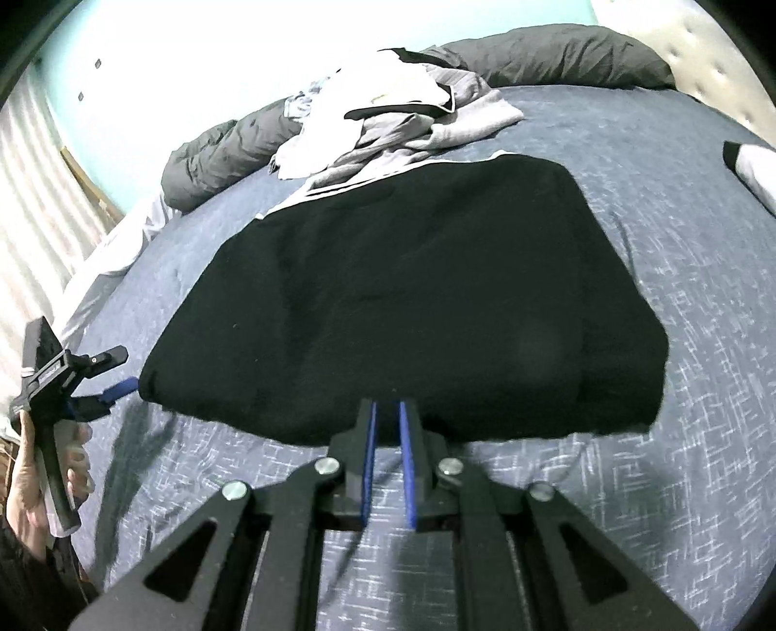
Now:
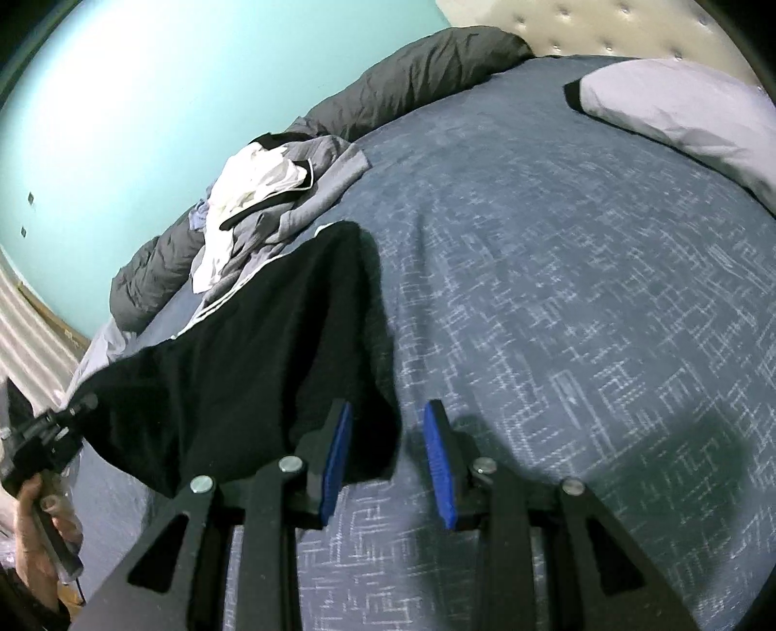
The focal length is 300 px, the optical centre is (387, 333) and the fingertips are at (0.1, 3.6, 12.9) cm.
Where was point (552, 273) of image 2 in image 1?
[738, 297]
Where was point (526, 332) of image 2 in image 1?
[731, 335]
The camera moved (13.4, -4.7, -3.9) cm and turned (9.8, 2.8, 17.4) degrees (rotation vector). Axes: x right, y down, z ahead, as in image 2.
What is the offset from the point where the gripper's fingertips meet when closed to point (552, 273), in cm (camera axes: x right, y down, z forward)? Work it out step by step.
Match in image 1: (738, 297)
Lens distortion: too large to triangulate
Estimated depth ≈ 15.3 cm
Right of the camera ≈ 9.6 cm
Down from the camera ≈ -3.5 cm
From the fingertips = (right, down, depth) − fingertips = (9.6, -3.5, 15.3) − (0.1, 3.6, 12.9) = (9.5, -7.1, 2.4) cm
Between the fingers? no
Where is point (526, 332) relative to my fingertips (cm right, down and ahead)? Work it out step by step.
Match in image 1: (731, 335)
Lens distortion: too large to triangulate
Estimated depth ≈ 14.2 cm
Right of the camera ≈ 7.2 cm
Down from the camera ≈ -0.1 cm
From the fingertips = (right, down, depth) − fingertips = (7.2, -0.1, 14.2) − (0.1, 3.6, 12.9) = (7.1, -3.7, 1.3) cm
Between the fingers? no
